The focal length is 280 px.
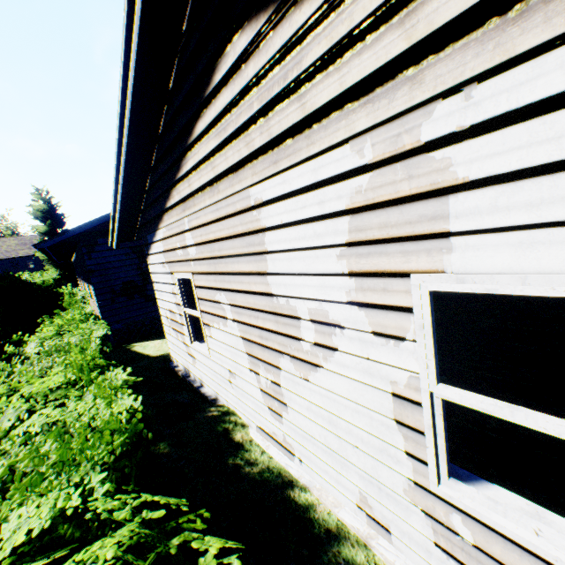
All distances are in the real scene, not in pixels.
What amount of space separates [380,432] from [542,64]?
244 cm

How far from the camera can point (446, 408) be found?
4.27m

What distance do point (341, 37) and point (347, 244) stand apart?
1329 millimetres

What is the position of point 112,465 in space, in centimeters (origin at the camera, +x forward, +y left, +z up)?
(209, 125, -135)

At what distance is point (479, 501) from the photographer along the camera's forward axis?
6.02 ft

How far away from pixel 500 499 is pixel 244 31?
162 inches

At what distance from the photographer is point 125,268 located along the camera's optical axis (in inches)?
448

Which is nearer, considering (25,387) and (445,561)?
(445,561)

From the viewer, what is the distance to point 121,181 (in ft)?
17.6

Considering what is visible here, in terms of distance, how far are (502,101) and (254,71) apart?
2.06 metres

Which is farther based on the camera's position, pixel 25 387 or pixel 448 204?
pixel 25 387

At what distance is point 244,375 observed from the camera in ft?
13.9

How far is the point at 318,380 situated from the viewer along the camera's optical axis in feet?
9.27

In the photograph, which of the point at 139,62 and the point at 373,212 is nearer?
the point at 373,212

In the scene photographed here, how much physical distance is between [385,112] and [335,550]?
3.59m

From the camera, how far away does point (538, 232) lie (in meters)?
1.28

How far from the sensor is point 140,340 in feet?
37.3

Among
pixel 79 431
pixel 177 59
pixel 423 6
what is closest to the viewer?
pixel 423 6

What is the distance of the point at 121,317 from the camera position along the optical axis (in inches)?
446

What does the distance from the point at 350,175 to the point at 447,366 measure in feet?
16.1

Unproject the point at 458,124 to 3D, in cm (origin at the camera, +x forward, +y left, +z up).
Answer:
(143, -89, 80)

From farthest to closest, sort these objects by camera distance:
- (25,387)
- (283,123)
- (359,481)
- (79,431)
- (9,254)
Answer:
(9,254), (25,387), (359,481), (283,123), (79,431)

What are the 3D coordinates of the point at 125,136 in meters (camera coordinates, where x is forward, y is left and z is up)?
(4.40, 2.44, 2.27)
